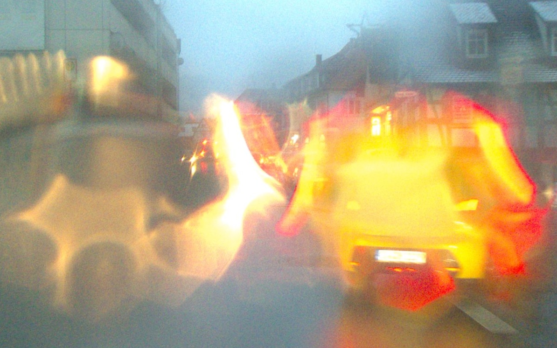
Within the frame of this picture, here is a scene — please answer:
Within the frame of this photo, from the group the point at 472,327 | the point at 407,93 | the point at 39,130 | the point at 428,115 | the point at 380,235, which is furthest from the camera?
the point at 39,130

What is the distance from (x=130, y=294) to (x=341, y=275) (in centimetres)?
223

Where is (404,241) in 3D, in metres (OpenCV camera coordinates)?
(1.26, 0.65, 7.58)

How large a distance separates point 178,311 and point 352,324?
1783mm

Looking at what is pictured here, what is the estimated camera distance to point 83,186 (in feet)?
99.8

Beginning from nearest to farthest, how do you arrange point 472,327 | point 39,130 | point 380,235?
point 472,327 → point 380,235 → point 39,130

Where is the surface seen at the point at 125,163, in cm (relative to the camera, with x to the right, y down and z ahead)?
(-983, -66, 4836)

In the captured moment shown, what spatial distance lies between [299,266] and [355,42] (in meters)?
15.8

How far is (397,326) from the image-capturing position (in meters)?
7.48

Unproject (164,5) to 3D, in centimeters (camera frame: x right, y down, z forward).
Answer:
(-825, -1162, 5422)

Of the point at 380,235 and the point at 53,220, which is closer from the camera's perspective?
the point at 380,235

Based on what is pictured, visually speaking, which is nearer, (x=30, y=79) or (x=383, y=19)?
(x=383, y=19)

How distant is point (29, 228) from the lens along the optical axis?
34.6 m

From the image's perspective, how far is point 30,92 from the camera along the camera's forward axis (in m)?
35.6

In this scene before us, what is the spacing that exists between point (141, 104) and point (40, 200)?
19.3m

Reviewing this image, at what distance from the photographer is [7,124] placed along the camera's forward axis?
113ft

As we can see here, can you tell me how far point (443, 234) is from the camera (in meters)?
7.50

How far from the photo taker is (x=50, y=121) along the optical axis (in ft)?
117

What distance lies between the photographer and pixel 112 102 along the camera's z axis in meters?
36.4

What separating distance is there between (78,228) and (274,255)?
21190 mm

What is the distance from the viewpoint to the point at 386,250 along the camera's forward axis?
7726 mm

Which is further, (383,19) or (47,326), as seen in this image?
(383,19)

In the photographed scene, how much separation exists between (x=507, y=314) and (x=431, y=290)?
0.75 metres
